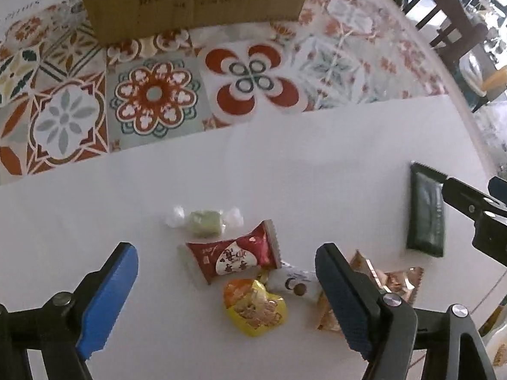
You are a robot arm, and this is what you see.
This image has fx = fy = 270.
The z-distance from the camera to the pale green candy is 18 cm.
